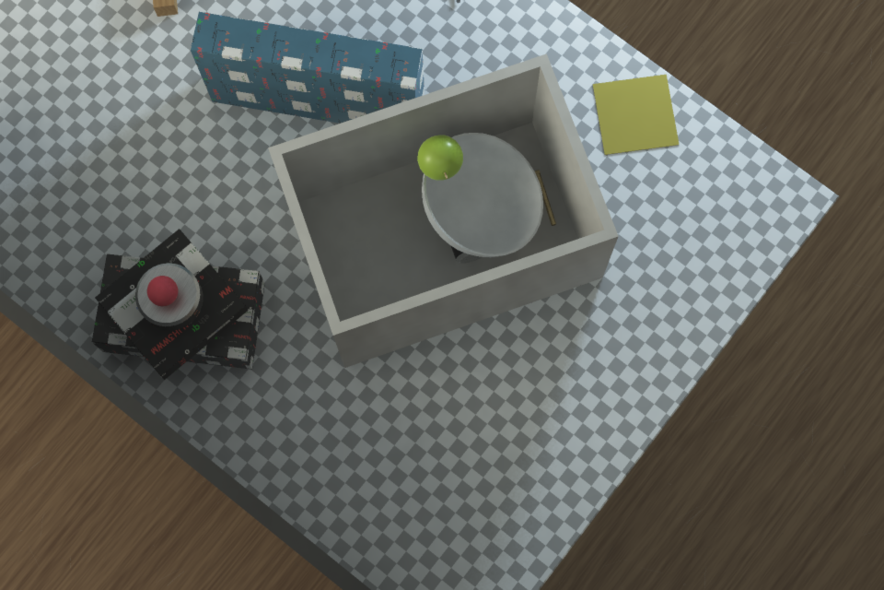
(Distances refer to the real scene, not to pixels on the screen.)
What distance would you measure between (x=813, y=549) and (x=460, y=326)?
915mm

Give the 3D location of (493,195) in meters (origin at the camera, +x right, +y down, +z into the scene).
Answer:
(0.071, -0.137, 2.211)

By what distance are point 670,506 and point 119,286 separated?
3.671ft

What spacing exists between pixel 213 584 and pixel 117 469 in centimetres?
26.3

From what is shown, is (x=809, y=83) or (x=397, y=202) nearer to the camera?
(x=397, y=202)

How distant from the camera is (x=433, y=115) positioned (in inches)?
82.93

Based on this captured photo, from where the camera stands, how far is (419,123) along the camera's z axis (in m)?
2.12

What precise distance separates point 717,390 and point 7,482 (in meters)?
1.26

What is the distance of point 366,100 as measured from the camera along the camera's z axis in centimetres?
217.1

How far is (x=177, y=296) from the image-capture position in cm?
209.0

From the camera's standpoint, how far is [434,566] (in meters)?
2.14

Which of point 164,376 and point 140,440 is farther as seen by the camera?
point 140,440

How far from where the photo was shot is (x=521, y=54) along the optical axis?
230.7 cm

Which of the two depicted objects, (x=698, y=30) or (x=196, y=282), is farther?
(x=698, y=30)

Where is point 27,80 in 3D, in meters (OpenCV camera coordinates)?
(-0.597, -0.308, 2.304)

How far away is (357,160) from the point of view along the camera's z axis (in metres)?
2.17

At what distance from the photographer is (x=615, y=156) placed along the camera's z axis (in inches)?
89.42

